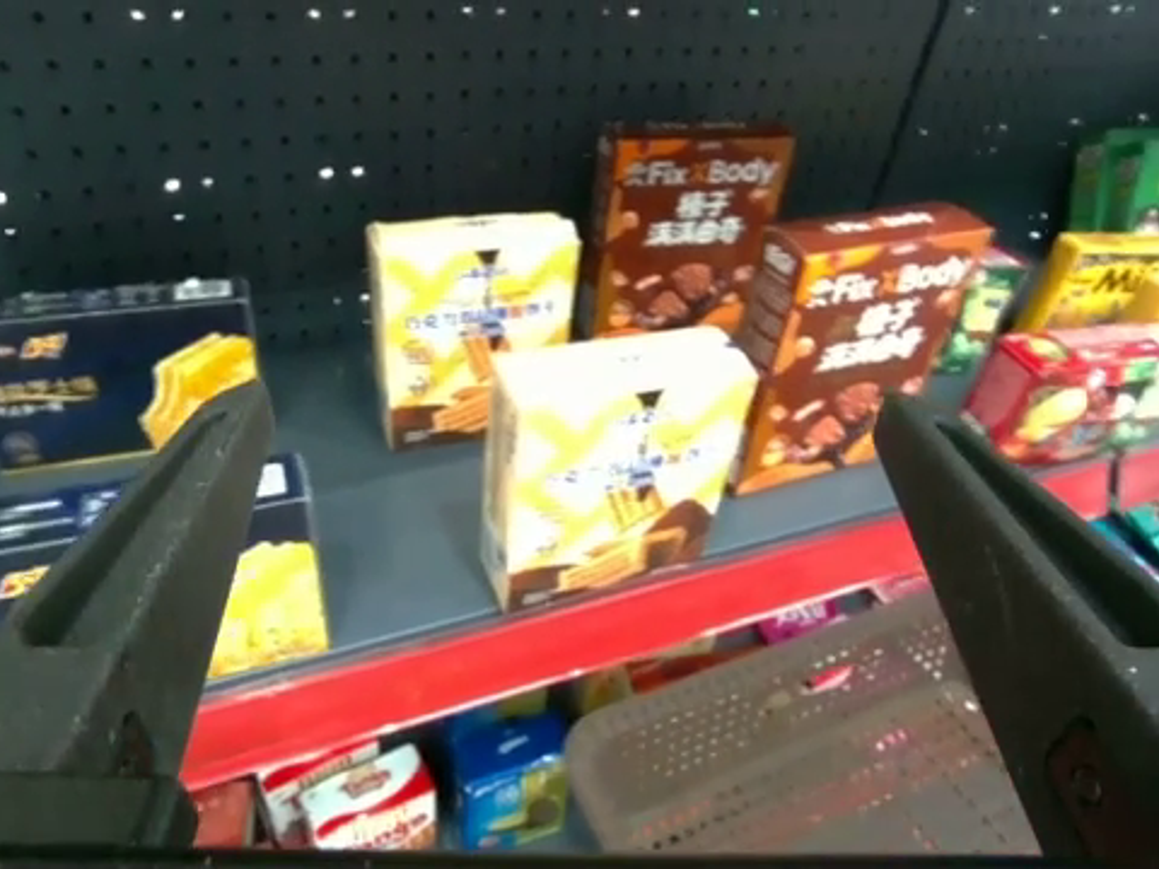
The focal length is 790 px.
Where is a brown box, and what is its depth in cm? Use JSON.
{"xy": [868, 273], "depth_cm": 44.5}
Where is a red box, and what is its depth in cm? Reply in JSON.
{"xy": [1075, 387], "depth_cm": 52.4}
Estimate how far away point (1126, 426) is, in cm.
57.3
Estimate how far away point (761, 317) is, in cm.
46.9
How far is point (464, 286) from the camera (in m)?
0.51
